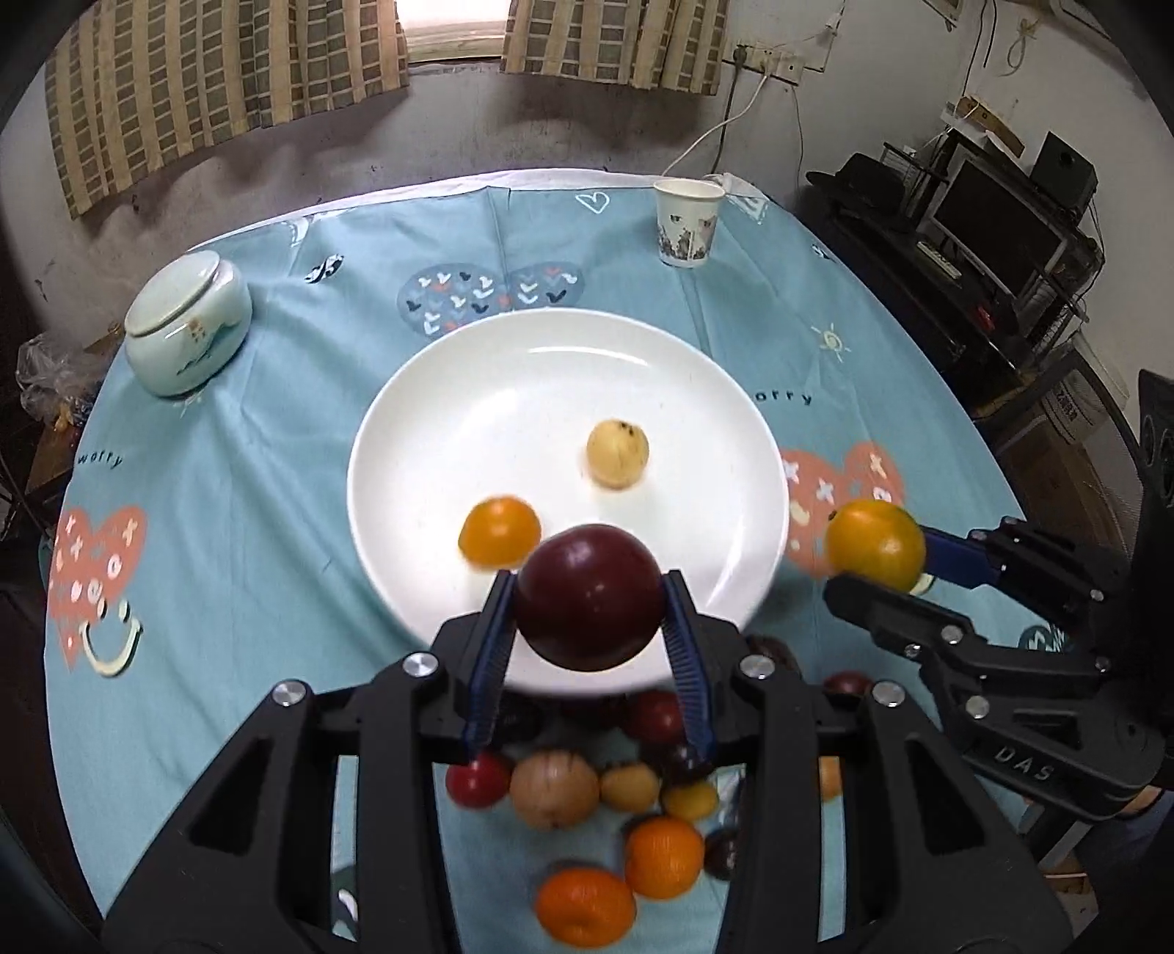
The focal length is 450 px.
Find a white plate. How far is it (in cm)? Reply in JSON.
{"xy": [499, 405], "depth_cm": 29.4}
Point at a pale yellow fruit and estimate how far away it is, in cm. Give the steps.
Location: (617, 445)
Edges: (609, 488), (624, 421)
Size in pixels = √((624 − 609)² + (488 − 421)²) = 69 px
Actual size ≈ 4.0 cm
Depth = focal length × actual size ÷ size in pixels = 450 × 4.0 ÷ 69 = 26.1 cm
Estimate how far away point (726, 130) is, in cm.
87.0
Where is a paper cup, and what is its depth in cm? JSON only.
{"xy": [687, 203], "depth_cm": 36.4}
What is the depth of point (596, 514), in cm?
26.0
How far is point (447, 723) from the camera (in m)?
0.064
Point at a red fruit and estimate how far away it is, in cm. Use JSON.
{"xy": [478, 783], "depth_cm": 16.1}
